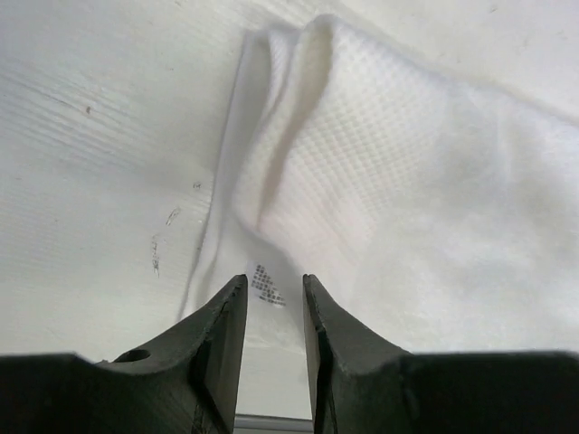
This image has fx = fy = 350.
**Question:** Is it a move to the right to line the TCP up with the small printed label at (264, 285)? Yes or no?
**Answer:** No.

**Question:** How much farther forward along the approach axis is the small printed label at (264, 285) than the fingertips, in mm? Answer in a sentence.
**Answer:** The gripper's remaining advance to be level with the small printed label at (264, 285) is 39 mm.

